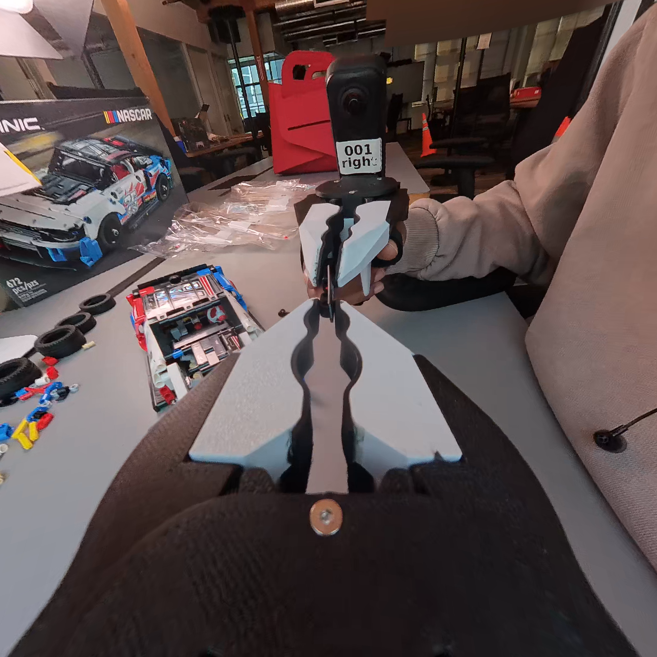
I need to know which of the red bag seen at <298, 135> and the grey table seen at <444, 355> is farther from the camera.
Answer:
It's the red bag.
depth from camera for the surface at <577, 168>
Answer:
Looks like 265 mm.
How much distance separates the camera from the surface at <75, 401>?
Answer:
I'd say 275 mm.
